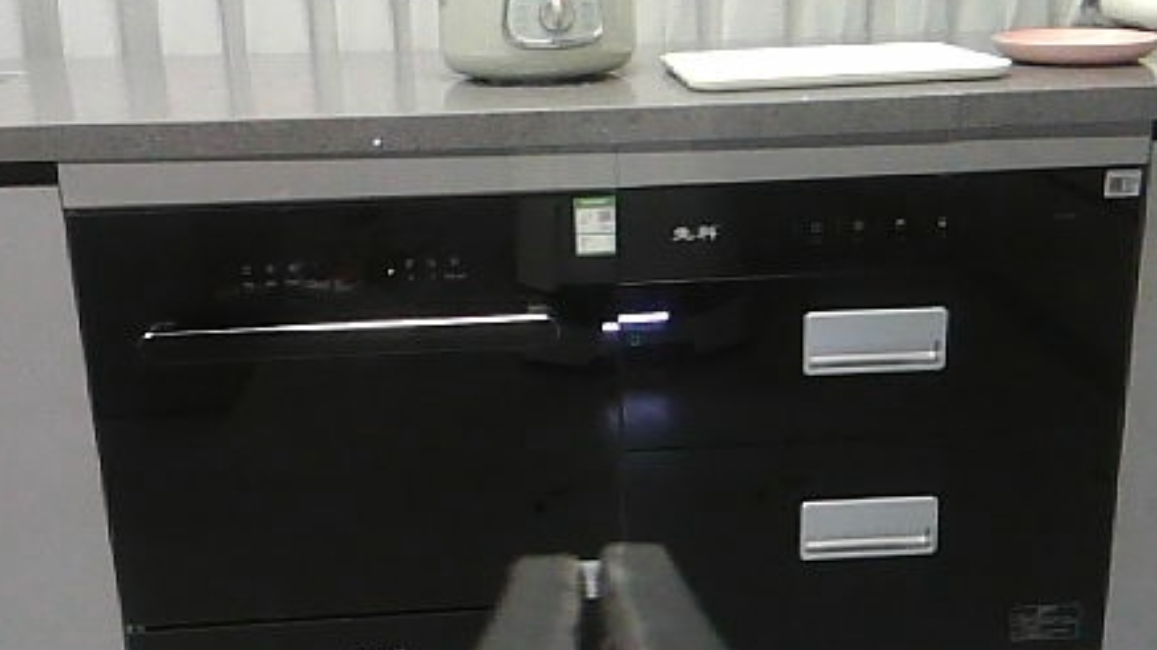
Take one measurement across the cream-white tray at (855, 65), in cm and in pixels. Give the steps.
Real span ≈ 39.2 cm
Endpoints: (667, 72), (1007, 60)
Apparent span = sqrt((1007 - 667)^2 + (72 - 60)^2) = 340 px
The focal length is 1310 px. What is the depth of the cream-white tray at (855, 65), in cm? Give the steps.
Distance = focal length * real span / apparent span = 1310 * 39.2 / 340 = 151.0 cm
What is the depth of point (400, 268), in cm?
143.5
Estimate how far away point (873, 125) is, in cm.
140.7
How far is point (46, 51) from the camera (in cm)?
198.6
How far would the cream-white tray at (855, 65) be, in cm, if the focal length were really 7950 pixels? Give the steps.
Distance = focal length * real span / apparent span = 7950 * 39.2 / 340 = 916.6 cm
